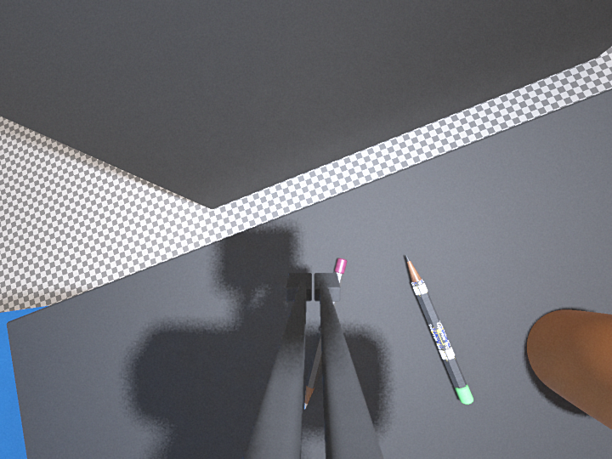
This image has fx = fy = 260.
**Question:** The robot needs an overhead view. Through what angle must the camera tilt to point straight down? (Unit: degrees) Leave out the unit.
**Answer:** 10

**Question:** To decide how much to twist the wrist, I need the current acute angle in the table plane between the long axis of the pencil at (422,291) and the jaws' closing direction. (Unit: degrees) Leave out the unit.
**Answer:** 70

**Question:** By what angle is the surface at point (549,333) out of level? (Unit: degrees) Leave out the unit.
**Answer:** 86

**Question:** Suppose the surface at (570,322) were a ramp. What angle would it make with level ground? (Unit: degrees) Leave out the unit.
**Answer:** 87

